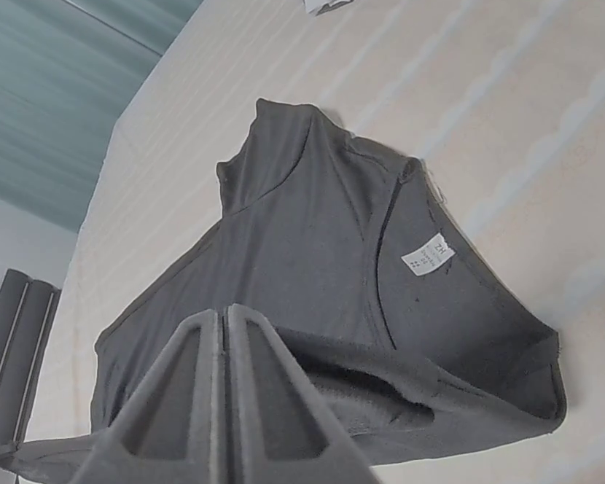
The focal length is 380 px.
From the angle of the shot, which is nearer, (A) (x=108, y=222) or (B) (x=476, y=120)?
(B) (x=476, y=120)

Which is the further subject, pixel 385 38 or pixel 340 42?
pixel 340 42

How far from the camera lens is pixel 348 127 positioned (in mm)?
367

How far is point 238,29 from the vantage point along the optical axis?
0.738 m

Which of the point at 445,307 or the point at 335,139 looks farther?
the point at 335,139

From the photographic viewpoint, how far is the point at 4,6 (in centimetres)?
119.2

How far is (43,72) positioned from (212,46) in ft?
4.429

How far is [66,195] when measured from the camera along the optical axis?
2231 millimetres

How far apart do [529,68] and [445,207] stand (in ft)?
0.377

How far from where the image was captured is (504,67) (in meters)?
0.252

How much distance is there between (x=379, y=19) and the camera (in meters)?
0.372

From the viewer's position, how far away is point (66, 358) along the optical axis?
791 mm

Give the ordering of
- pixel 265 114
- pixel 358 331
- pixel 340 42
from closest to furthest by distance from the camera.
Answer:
1. pixel 358 331
2. pixel 340 42
3. pixel 265 114

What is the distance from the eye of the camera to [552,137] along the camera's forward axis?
219 mm

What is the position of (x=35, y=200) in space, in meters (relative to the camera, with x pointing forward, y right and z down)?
(2.203, -1.820, -0.188)

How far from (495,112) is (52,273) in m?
2.754

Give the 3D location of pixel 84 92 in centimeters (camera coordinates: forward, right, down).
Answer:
(167.8, -115.5, -74.9)

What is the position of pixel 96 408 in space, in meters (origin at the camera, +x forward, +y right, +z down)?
(0.577, -0.320, 0.299)

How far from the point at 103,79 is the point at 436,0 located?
185.9 centimetres

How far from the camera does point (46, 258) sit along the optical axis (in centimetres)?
229.6

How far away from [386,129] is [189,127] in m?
0.537

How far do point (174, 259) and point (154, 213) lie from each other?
0.632 ft

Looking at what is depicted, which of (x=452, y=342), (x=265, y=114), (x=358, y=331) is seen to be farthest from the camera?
(x=265, y=114)
